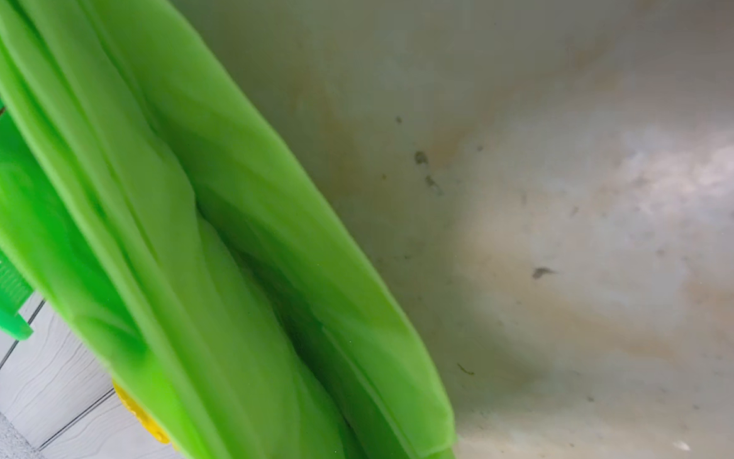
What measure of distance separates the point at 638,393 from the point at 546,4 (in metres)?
0.087

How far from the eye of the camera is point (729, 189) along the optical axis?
8.1 cm

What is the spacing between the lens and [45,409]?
1.886ft

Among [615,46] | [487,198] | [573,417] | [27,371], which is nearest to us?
[615,46]

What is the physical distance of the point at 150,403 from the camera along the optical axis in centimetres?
6.6

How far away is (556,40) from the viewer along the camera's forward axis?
0.259ft

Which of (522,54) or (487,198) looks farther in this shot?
(487,198)

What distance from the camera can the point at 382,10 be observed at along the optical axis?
3.53 inches

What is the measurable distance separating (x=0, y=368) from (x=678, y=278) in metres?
0.801

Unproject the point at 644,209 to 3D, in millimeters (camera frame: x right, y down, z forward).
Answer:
(47, -3, 89)

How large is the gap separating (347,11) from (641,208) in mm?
66

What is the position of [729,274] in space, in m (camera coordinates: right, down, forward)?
(0.059, 0.007, 0.089)

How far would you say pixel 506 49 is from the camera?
0.273 ft

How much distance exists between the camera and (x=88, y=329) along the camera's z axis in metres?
0.064

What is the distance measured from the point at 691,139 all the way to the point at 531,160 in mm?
23

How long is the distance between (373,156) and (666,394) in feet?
0.272

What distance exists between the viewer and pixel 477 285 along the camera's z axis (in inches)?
4.89

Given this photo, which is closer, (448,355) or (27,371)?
(448,355)

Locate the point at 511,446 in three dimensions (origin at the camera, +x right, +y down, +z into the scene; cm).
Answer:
(4.9, 7.4, 16.7)

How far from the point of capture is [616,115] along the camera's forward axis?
8.2cm

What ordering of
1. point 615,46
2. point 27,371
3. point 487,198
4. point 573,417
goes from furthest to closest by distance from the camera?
point 27,371 → point 573,417 → point 487,198 → point 615,46

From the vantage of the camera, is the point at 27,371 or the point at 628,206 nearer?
the point at 628,206
